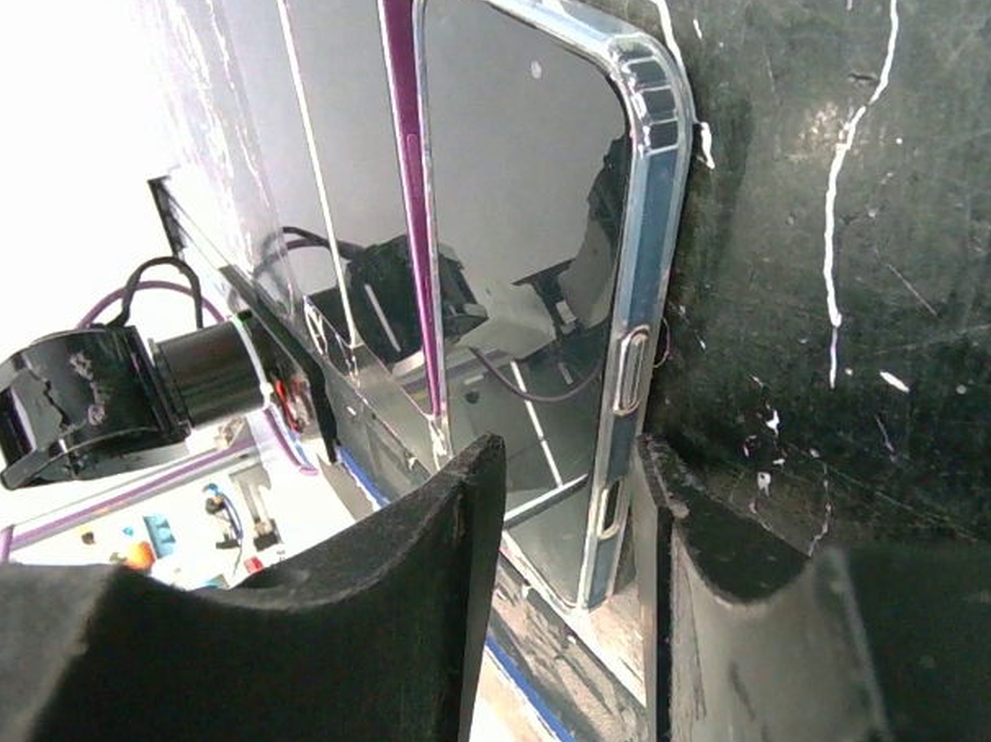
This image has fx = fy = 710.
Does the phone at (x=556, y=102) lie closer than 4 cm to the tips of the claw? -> no
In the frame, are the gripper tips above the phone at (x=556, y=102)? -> no
